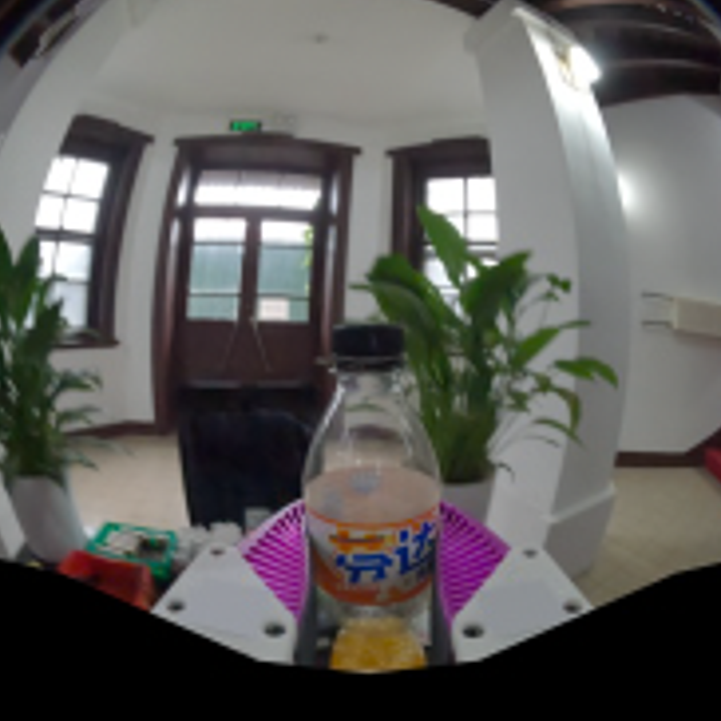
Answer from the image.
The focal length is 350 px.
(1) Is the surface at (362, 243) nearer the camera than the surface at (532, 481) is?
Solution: no
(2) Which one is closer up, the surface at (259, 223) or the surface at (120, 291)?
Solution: The surface at (120, 291) is closest.
